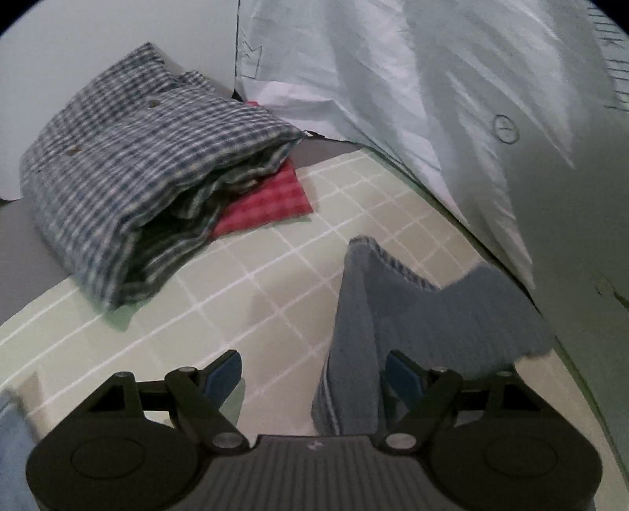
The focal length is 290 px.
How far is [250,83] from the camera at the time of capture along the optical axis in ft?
1.064

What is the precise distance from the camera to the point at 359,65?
0.906ft

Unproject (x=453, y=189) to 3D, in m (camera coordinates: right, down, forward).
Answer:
(0.157, -0.107, 0.292)

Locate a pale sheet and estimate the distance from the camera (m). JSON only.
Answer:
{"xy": [393, 79], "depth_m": 0.262}

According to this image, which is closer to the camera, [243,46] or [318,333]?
[318,333]

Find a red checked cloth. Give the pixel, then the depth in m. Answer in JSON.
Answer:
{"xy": [267, 201], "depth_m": 0.246}

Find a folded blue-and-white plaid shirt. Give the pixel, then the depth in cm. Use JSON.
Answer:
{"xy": [129, 177], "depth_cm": 16.1}

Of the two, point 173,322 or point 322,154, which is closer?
point 173,322

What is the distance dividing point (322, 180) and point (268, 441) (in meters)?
0.290

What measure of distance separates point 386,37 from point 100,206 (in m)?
0.320

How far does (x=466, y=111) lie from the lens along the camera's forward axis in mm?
225

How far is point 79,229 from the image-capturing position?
0.146m

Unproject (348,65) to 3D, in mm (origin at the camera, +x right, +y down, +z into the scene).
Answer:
(41, -268, 285)

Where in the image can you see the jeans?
(393, 315)

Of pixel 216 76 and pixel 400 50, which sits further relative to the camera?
pixel 216 76

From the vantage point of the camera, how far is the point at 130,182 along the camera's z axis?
15.9 cm

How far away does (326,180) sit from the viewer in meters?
0.310

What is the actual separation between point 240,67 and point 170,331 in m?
0.354

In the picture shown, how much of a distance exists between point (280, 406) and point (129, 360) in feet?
0.354

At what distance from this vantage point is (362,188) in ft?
1.034

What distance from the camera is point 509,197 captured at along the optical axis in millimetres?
237
